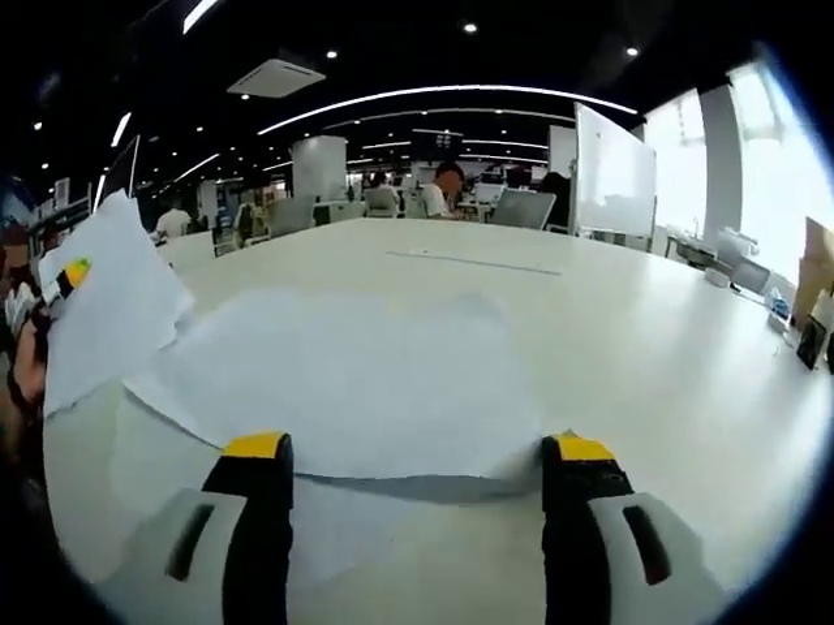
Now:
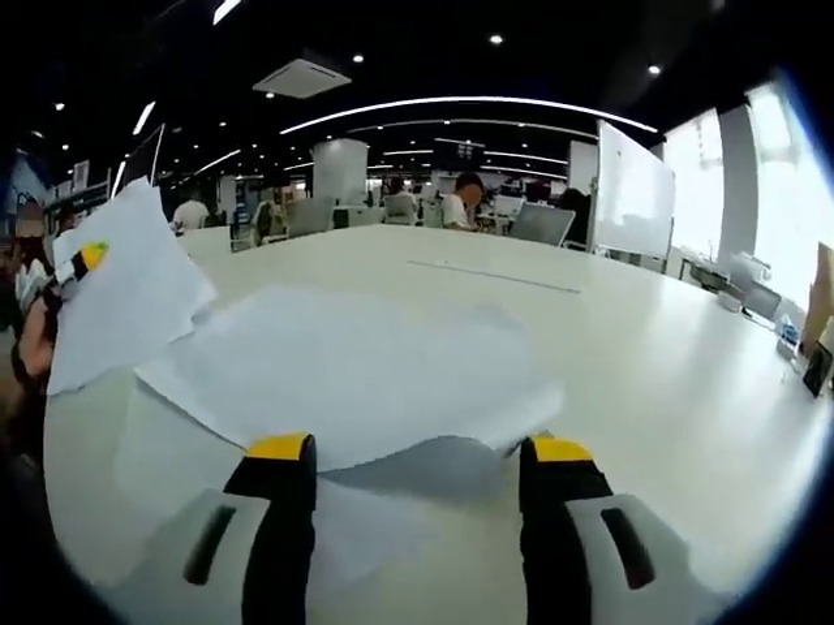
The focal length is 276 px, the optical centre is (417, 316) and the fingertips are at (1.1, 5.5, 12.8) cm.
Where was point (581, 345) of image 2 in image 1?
[566, 327]
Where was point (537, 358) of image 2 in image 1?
[521, 342]
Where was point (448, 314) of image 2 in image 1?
[431, 304]
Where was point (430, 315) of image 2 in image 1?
[412, 306]
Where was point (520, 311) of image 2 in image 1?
[503, 297]
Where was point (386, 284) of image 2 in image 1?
[368, 278]
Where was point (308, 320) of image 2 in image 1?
[290, 320]
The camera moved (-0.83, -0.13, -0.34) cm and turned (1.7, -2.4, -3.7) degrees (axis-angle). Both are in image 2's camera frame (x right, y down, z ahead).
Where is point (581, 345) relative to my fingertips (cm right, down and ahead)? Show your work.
Same point in image 1: (566, 327)
Lens distortion: too large to triangulate
Depth ~ 22.0 cm
Right of the camera ~ 15.1 cm
Down from the camera ~ 2.7 cm
From the fingertips = (right, down, depth) - fingertips = (15.1, 2.7, 22.0) - (1.1, 5.5, 12.8) = (14.0, -2.8, 9.2) cm
If I closed now, would that point be between the fingertips? no
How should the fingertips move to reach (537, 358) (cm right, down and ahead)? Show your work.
Same point in image 1: (521, 342)
Lens distortion: small
With the camera's turn undone = (521, 342) rotated by (-1.7, 2.4, 3.7) degrees = (533, 358)
Shift in x = 533 - 537 = -4 px, too small to triangulate
Depth ~ 20.0 cm
Right of the camera ~ 9.4 cm
Down from the camera ~ 3.4 cm
From the fingertips = (right, down, depth) - fingertips = (9.4, 3.4, 20.0) - (1.1, 5.5, 12.8) = (8.3, -2.1, 7.2) cm
If I closed now, would that point be between the fingertips? no
